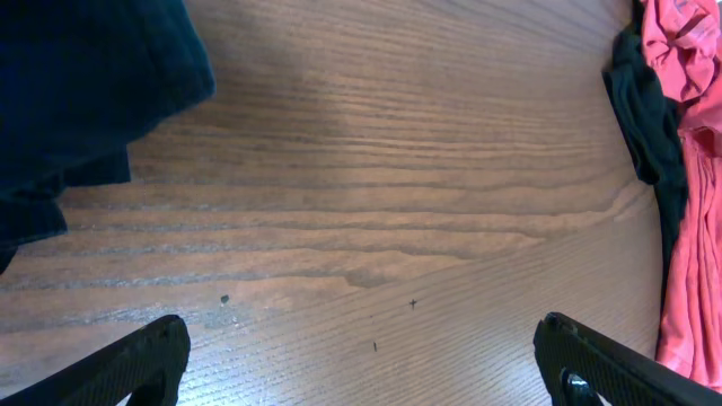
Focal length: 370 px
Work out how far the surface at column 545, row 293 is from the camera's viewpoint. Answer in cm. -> 32.7 centimetres
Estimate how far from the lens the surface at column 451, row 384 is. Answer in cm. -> 25.9 centimetres
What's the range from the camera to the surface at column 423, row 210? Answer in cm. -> 25.6 centimetres
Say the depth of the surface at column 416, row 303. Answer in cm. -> 24.7 centimetres
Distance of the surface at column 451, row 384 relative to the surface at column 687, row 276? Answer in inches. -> 16.7 inches
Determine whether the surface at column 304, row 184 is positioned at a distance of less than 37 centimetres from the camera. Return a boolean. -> true
